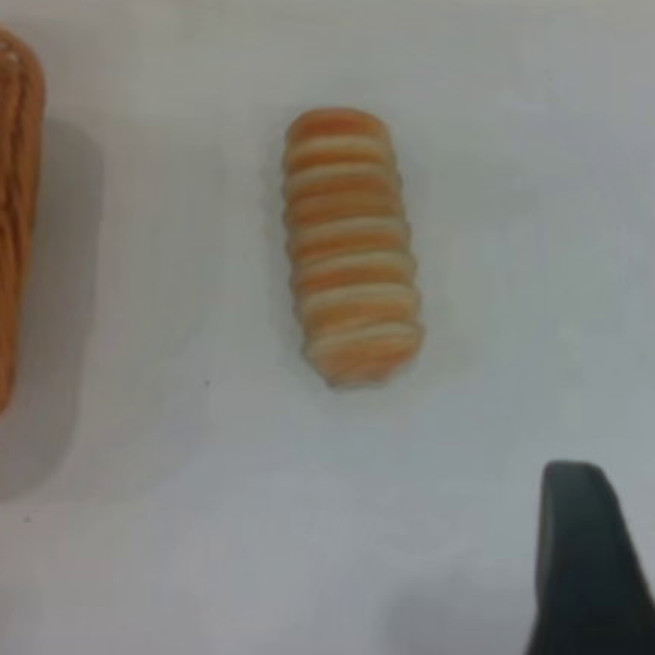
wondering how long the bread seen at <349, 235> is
0.141 m
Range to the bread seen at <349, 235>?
0.444 m
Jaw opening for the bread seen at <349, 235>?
0.061 m
